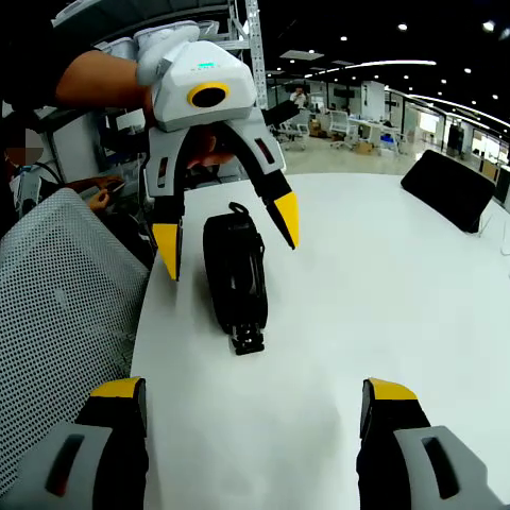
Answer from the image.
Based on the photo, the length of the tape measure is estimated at 4.6 inches.
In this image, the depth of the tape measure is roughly 6.5 inches.
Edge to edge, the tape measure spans 1.8 inches.
